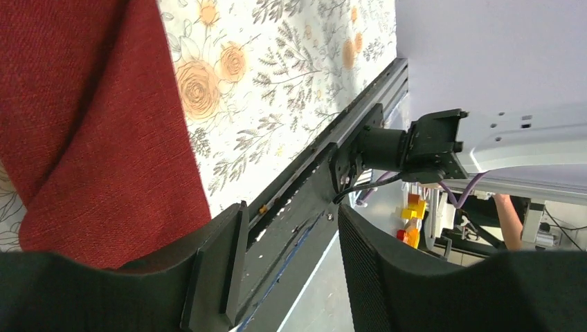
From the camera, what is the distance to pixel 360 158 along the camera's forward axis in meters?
0.433

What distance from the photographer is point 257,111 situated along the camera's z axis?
0.845 ft

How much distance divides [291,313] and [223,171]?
0.210m

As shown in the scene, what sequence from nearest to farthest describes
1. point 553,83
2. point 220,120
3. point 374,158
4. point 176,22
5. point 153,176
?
point 153,176 < point 176,22 < point 220,120 < point 374,158 < point 553,83

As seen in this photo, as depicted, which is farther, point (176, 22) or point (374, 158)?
point (374, 158)

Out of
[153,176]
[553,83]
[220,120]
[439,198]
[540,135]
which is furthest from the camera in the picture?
[439,198]

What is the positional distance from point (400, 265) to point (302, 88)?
269 millimetres

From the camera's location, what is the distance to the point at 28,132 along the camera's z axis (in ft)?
0.373

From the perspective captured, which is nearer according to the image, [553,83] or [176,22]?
[176,22]

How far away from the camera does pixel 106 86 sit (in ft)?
0.433

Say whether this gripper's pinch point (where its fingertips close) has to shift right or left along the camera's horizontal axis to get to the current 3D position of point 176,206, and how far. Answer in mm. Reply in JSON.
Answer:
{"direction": "left", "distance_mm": 66}

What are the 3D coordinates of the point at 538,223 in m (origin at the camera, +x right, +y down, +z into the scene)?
(0.666, 0.149, 0.803)

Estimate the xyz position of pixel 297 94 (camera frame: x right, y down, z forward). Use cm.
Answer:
(0.2, -7.7, 30.8)

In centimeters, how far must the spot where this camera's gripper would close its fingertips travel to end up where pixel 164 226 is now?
7.4

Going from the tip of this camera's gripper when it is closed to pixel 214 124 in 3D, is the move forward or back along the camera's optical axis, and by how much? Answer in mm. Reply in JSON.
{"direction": "forward", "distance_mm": 70}

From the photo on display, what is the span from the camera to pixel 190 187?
18.2 centimetres

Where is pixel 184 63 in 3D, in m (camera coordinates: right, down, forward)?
(-0.071, -0.068, 0.192)

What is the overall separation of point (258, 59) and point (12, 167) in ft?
0.601

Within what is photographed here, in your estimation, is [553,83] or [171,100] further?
[553,83]

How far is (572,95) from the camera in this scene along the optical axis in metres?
0.551

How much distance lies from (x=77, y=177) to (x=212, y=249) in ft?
0.258

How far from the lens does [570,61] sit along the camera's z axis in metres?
0.526

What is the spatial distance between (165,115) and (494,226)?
1513 mm

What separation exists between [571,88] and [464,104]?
174mm

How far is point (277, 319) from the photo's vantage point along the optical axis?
32.2 cm

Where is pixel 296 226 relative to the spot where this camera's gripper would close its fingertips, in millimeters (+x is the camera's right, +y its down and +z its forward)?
(4, 46, 187)

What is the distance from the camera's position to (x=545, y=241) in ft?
2.690
